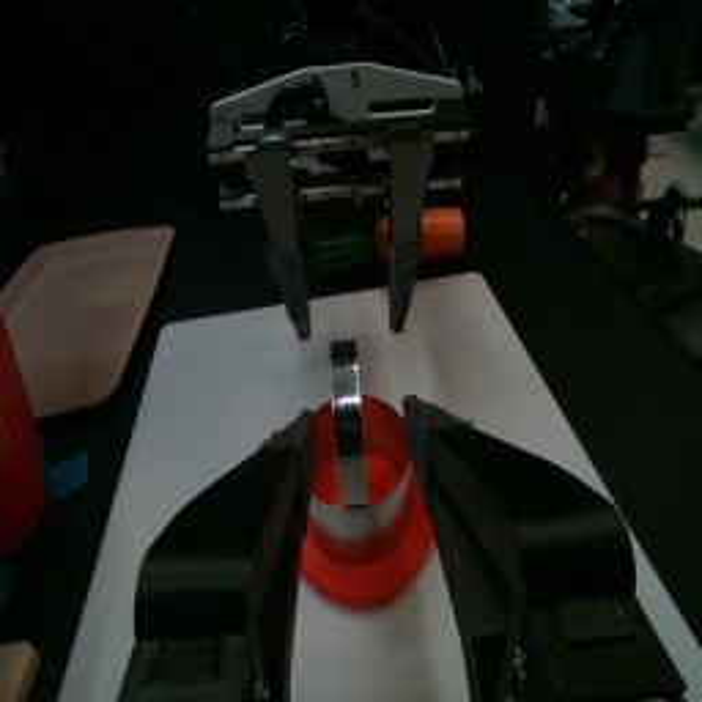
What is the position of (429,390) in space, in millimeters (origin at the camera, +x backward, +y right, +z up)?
(-286, 50, -17)

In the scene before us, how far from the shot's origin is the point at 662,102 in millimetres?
508

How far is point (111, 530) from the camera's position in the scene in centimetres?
22.7

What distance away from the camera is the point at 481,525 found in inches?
3.49

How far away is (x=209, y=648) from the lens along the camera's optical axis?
0.069 meters

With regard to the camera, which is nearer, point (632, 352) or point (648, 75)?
point (632, 352)

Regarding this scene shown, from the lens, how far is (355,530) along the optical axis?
0.600ft

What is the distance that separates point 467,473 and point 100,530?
0.217m

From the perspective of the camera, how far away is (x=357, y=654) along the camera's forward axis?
0.184 metres

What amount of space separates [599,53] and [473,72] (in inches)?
7.45

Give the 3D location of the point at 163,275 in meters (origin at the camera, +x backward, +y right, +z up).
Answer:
(-0.394, -0.177, 0.056)

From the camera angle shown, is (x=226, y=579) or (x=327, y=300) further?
(x=327, y=300)

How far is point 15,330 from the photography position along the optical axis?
35.3 cm

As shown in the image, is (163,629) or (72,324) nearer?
(163,629)

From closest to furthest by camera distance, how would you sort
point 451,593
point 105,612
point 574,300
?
point 451,593 → point 105,612 → point 574,300

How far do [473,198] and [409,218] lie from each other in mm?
277

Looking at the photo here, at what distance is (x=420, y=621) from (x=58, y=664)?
6.33 inches

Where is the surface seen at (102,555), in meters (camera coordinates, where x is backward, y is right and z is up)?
(-0.218, -0.129, -0.077)

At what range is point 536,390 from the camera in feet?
0.920

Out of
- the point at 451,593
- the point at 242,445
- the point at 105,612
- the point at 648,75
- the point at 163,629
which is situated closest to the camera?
the point at 163,629

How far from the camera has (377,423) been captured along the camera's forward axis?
0.687 feet

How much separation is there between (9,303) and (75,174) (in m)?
0.276

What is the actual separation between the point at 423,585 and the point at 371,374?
0.123m
